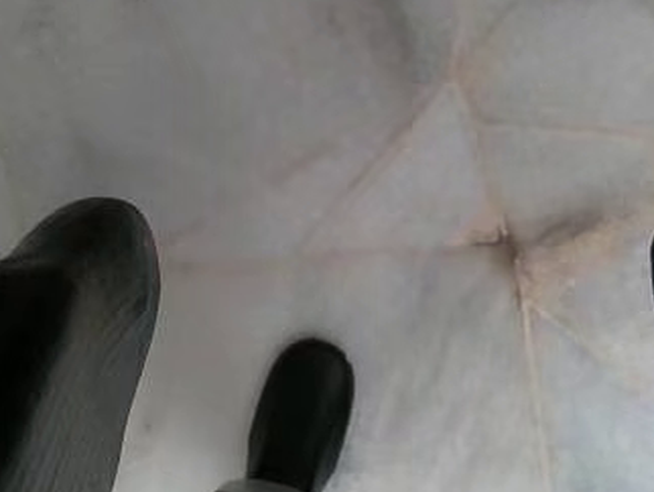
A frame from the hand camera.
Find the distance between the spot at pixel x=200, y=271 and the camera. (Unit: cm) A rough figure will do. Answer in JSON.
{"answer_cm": 66}
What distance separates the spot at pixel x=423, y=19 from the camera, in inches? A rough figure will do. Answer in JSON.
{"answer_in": 26}
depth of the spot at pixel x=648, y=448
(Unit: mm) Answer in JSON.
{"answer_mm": 661}
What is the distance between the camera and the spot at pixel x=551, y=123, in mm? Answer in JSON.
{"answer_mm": 661}
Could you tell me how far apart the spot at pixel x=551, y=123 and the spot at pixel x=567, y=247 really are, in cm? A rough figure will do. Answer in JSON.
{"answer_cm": 10}
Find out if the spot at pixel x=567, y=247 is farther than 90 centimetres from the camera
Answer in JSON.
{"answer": false}
